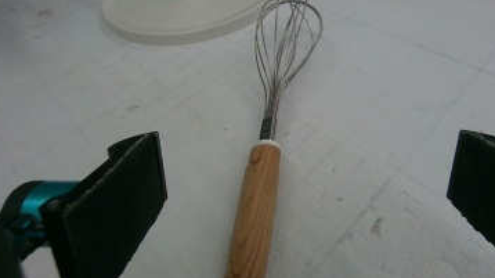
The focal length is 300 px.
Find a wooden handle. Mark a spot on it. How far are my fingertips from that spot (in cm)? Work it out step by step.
Where the fingertips would meet: pixel (297, 147), depth ~ 11.2 cm
Wooden handle: pixel (255, 219), depth ~ 15.3 cm
Forward = object depth - fingertip depth = 15.3 - 11.2 = 4.1 cm
Right of the fingertips ~ -1.8 cm
Down from the fingertips ~ 3.9 cm
Distance = sqrt(forward**2 + right**2 + down**2) = sqrt(4.1**2 + (-1.8)**2 + 3.9**2) = 5.9 cm
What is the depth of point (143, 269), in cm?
15.8
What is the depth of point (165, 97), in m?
0.25
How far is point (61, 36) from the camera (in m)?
0.33
